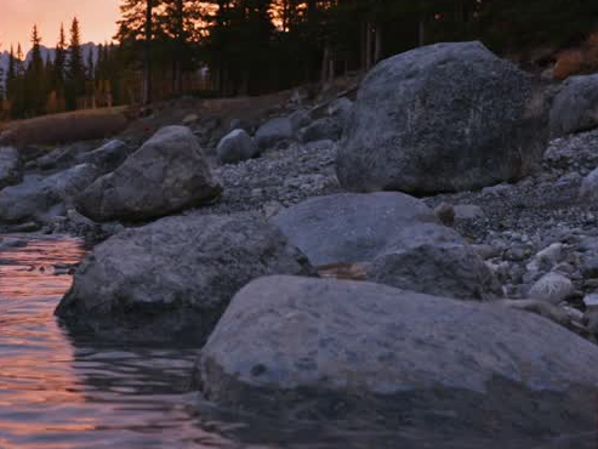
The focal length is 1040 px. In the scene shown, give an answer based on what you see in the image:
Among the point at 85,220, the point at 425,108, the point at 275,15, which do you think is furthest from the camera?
the point at 275,15

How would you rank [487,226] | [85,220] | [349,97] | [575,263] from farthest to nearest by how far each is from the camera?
[349,97] → [85,220] → [487,226] → [575,263]

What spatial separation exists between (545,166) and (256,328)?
28.4 feet

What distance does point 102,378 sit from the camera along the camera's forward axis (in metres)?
6.11

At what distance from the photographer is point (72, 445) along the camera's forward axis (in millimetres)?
4595

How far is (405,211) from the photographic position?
9190mm

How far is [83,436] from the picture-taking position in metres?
4.76

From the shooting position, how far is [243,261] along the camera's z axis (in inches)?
311

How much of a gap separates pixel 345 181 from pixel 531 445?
8.68 metres

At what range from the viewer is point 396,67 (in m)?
12.9

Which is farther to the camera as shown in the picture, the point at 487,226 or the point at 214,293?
the point at 487,226

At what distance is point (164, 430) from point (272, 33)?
46713 mm

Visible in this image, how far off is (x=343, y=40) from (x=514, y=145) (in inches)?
1430

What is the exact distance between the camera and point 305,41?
49.0 metres

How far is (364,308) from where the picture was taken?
5429 millimetres

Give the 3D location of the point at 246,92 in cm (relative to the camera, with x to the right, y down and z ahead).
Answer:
(-258, -644, 5047)

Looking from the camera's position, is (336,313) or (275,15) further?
(275,15)

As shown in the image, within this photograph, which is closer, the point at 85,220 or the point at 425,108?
the point at 425,108

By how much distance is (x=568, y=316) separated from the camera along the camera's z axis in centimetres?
699

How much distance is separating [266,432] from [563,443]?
1.34 m

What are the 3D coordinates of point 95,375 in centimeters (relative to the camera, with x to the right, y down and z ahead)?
(-123, 91, 618)

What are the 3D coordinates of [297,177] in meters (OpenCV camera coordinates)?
(-0.03, -0.78, 17.21)

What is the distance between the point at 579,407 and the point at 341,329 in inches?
46.8
